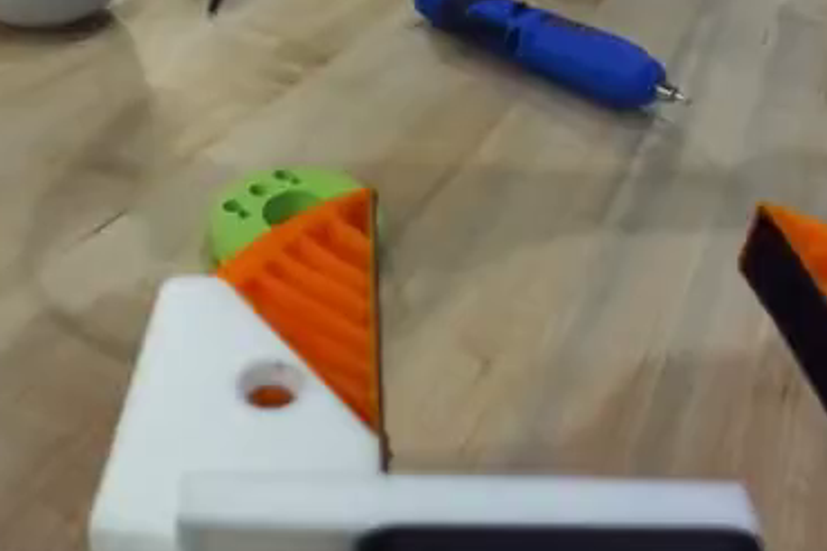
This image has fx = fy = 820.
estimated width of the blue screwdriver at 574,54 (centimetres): 4
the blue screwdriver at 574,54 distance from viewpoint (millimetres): 567
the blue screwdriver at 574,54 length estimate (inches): 8
